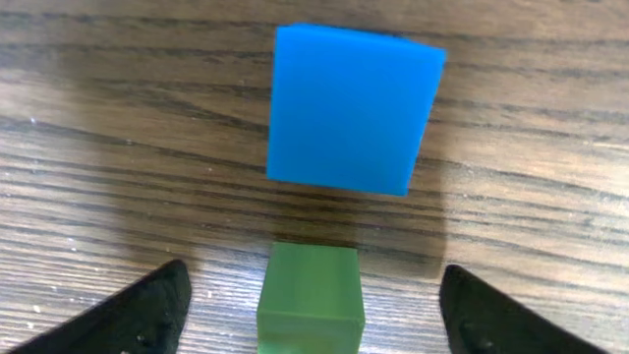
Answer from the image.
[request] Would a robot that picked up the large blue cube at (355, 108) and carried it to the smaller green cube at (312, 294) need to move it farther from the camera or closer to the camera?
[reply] farther
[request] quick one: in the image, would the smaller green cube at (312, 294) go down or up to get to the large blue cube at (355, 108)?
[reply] up
